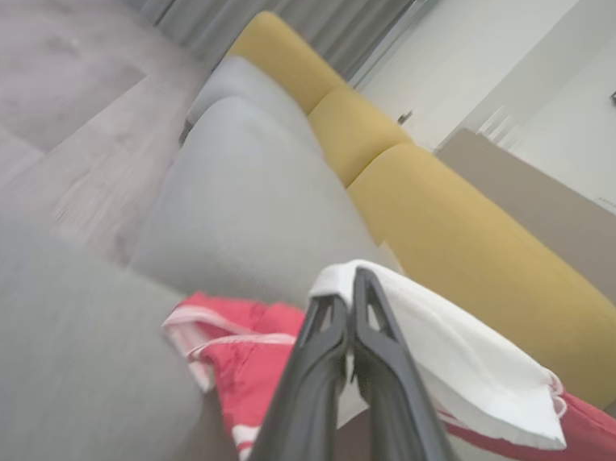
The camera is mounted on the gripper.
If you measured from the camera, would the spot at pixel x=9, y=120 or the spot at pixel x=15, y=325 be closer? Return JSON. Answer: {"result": "spot at pixel x=15, y=325"}
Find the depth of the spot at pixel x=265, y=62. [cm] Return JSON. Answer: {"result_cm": 267.1}
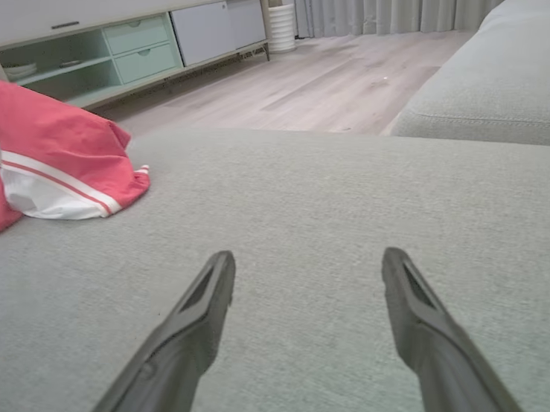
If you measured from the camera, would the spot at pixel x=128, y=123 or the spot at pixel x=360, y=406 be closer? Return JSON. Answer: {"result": "spot at pixel x=360, y=406"}
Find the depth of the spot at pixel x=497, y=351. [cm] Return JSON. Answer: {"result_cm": 15.7}
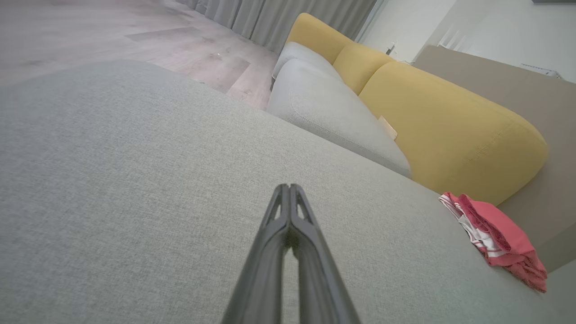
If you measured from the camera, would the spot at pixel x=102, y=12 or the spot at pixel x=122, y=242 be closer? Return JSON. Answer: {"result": "spot at pixel x=122, y=242"}
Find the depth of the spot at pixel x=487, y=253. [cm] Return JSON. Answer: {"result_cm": 41.4}
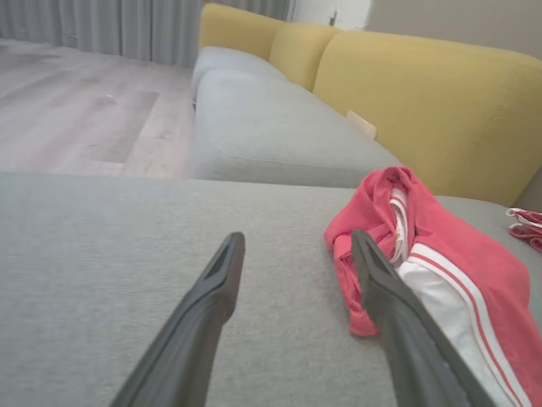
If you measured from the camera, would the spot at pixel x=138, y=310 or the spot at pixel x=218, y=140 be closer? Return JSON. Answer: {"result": "spot at pixel x=138, y=310"}
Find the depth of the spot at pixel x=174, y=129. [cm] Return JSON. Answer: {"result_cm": 158.6}
